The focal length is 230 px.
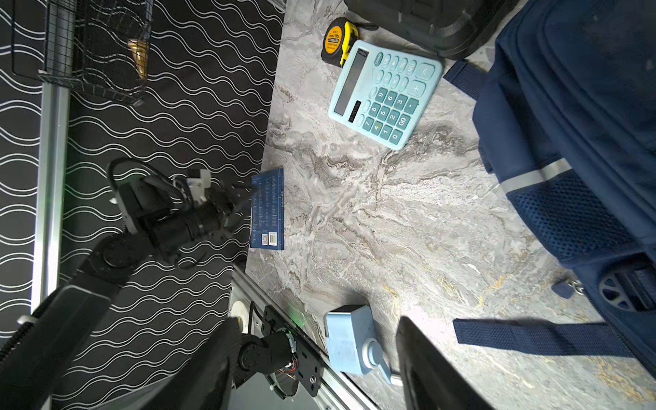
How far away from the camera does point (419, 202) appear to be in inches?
12.70

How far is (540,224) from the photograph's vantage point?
0.197 meters

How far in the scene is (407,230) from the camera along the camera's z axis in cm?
33.3

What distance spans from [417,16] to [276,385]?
2.114 ft

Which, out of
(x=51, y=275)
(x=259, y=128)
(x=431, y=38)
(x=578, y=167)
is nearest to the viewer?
(x=578, y=167)

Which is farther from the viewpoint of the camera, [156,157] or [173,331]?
[173,331]

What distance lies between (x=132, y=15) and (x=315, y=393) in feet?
2.560

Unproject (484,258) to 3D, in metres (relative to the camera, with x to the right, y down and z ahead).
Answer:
(0.193, 0.062, 0.267)

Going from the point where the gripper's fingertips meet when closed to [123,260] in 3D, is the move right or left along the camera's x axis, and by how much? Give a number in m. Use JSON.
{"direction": "left", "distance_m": 0.290}

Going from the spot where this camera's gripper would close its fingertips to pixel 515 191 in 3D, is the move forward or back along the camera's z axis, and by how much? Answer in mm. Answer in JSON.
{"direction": "forward", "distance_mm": 113}

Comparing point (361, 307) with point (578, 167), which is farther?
point (361, 307)

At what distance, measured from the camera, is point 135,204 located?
37.8 centimetres

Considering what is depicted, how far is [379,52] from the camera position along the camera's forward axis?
353 millimetres

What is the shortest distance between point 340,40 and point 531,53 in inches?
11.43

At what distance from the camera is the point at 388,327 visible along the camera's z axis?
0.346 meters

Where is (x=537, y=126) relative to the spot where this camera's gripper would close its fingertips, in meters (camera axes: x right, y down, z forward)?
(0.197, -0.113, 0.111)

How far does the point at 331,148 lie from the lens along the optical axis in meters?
0.450

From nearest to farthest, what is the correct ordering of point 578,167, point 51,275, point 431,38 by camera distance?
1. point 578,167
2. point 431,38
3. point 51,275

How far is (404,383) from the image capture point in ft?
0.286

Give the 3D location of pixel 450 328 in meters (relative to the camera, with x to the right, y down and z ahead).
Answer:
(0.165, 0.149, 0.288)

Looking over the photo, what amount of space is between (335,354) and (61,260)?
1.819 feet

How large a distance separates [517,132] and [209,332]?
0.817 metres

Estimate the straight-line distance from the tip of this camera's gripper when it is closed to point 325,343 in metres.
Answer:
0.393

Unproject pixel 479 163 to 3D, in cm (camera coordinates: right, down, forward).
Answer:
(19.3, -4.3, 27.6)

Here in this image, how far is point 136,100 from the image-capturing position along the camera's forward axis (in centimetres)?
49.0

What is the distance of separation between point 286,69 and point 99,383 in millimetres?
813

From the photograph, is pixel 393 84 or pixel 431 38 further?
pixel 393 84
